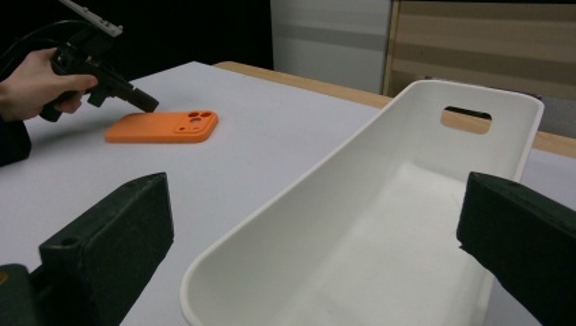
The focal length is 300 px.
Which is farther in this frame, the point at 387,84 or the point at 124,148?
the point at 387,84

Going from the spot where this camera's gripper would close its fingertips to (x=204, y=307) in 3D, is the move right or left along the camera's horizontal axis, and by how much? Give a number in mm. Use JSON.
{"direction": "left", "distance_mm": 44}

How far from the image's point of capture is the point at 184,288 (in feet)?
0.370

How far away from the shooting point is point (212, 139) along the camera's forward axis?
0.401m

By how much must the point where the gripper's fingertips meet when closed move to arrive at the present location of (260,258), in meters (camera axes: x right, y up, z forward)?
(-0.023, -0.044, 0.043)

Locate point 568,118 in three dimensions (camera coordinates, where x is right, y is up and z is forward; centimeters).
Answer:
(138.0, 21.5, 144.1)

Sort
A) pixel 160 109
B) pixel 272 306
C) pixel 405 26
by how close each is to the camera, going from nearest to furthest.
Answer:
pixel 272 306 < pixel 160 109 < pixel 405 26

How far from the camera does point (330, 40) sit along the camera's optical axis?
158.8cm

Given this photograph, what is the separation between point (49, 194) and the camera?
1.052ft

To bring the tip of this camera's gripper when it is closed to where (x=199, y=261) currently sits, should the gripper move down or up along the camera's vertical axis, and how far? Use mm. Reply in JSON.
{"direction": "down", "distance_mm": 34}

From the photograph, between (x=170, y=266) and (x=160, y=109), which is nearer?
(x=170, y=266)

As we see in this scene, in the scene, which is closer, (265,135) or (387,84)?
(265,135)

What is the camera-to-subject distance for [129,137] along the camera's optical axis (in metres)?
0.402

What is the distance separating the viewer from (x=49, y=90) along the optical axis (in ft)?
1.228

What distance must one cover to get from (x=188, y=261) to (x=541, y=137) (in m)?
0.460

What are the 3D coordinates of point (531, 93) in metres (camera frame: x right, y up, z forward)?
(0.969, 0.276, 1.162)

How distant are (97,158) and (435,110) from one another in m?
0.402

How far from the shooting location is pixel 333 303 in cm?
19.7

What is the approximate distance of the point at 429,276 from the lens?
21.0 centimetres

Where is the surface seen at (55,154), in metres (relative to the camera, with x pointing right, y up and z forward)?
(-0.313, 0.011, 0.394)

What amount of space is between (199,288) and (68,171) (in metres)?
0.330

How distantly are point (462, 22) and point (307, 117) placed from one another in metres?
1.150

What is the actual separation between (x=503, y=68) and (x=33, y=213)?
4.925ft

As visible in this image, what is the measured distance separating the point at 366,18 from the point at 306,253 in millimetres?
1479

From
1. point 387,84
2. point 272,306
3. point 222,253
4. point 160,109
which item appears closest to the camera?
point 222,253

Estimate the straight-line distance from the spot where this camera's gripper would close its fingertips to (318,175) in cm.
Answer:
6.5

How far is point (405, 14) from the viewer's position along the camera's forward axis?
132.1 cm
